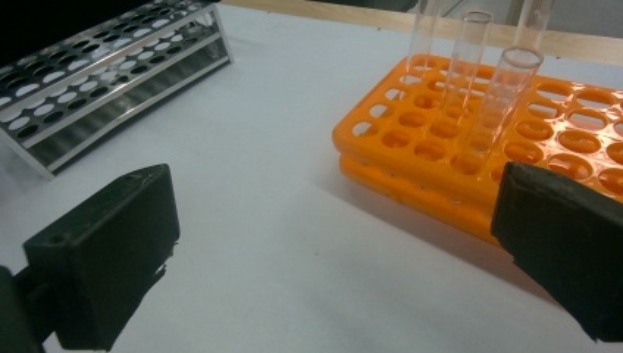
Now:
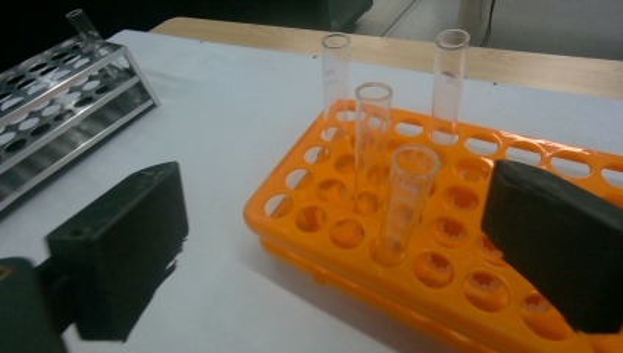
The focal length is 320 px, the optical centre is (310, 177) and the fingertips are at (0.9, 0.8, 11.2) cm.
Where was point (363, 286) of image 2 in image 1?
[441, 194]
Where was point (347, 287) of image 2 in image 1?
[422, 202]
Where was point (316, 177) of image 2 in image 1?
[398, 110]
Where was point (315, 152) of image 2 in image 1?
[395, 92]
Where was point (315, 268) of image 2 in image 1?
[392, 186]
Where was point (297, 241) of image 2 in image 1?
[383, 155]
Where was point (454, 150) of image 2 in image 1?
[528, 95]
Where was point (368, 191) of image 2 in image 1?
[448, 122]
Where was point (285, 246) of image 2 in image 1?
[370, 160]
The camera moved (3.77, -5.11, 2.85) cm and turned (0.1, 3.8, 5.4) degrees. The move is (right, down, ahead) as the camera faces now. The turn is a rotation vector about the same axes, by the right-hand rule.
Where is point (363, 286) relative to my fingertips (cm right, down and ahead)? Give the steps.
Match in image 1: (441, 194)
Lens distortion: small
Corrected for the turn = (441, 194) rotated by (-0.1, -3.8, -5.4) degrees = (418, 183)
Shift in y = 183 - 286 = -103 px
Pixels from centre = 183 - 177 = 6 px
Depth = (focal length * move down - pixels from centre * move ahead) / shift = (320 * (-5.11) - 6 * 2.85) / (-103) = (-1635.2 - 17.1) / (-103) = -1652.3 / (-103) = 16.0 cm
Right of the camera = (x - centre x) * depth / focal length = (363 - 310) * 16.0 / 320 = 2.6 cm
Down from the camera = (y - centre y) * depth / focal length = (286 - 177) * 16.0 / 320 = 5.5 cm
Offset = (right, down, depth) - fingertips = (2.6, 5.5, 16.0) - (0.9, 0.8, 11.2) = (1.7, 4.7, 4.8) cm
Is that point where the fingertips would close? no
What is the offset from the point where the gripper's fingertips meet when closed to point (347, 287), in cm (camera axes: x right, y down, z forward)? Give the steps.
Match in image 1: (422, 202)
Lens distortion: small
Corrected for the turn = (422, 202) rotated by (-0.1, -3.8, -5.4) degrees = (401, 193)
Shift in y = 193 - 287 = -94 px
Pixels from centre = 193 - 177 = 16 px
Depth = (focal length * move down - pixels from centre * move ahead) / shift = (320 * (-5.11) - 16 * 2.85) / (-94) = (-1635.2 - 45.6) / (-94) = -1680.8 / (-94) = 17.9 cm
Right of the camera = (x - centre x) * depth / focal length = (347 - 310) * 17.9 / 320 = 2.1 cm
Down from the camera = (y - centre y) * depth / focal length = (287 - 177) * 17.9 / 320 = 6.2 cm
Offset = (right, down, depth) - fingertips = (2.1, 6.2, 17.9) - (0.9, 0.8, 11.2) = (1.2, 5.4, 6.7) cm
Is that point where the fingertips would close? no
